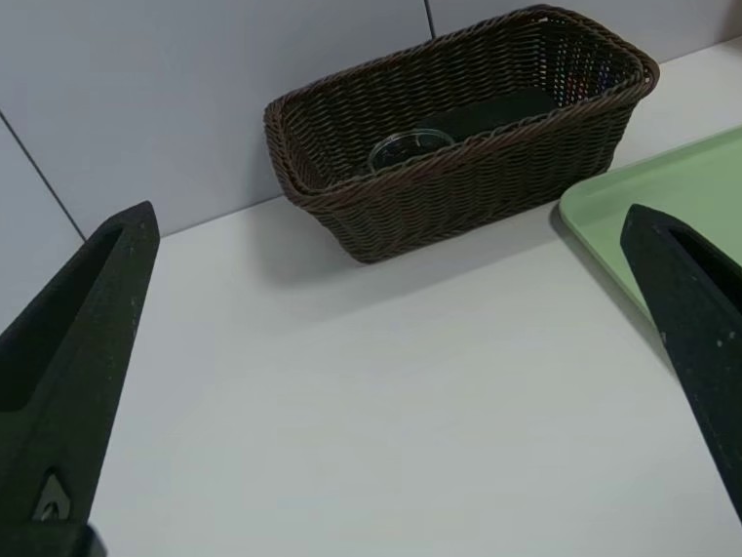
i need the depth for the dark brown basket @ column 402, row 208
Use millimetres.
Looks like 484 mm.
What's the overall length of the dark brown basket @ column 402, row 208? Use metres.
Around 0.288 m long.
